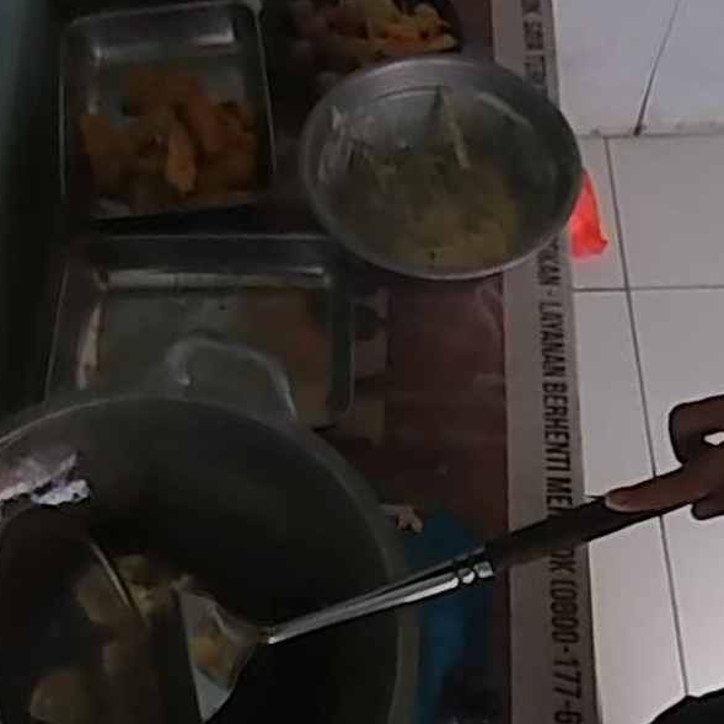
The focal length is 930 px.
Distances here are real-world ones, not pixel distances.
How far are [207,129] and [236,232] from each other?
0.12m

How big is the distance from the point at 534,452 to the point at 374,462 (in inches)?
5.36

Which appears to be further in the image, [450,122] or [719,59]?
[719,59]

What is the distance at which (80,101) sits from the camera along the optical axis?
97.9 centimetres

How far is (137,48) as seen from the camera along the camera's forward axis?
1.01 metres

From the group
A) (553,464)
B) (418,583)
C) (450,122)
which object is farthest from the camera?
(450,122)

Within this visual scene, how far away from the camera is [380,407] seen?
2.710 feet

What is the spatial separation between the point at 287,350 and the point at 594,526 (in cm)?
45.5

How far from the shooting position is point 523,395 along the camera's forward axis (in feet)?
2.71

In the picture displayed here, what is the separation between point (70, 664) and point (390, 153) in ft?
1.85

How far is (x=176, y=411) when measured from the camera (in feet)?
1.96

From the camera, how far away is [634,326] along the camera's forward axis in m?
1.68

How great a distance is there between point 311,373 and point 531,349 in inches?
7.93

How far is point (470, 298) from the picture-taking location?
2.867 feet

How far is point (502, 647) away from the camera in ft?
2.20

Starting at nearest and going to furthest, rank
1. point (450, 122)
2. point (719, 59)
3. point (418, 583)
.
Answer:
point (418, 583), point (450, 122), point (719, 59)

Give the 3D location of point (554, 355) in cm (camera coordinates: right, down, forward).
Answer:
(17.2, -0.1, 84.6)

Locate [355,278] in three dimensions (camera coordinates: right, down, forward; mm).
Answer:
(-6, -72, 878)

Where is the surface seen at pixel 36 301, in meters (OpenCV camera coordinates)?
(-0.290, -0.049, 0.844)

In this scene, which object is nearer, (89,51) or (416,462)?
(416,462)

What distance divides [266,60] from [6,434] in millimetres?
540

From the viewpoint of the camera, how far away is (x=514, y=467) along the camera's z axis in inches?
31.13
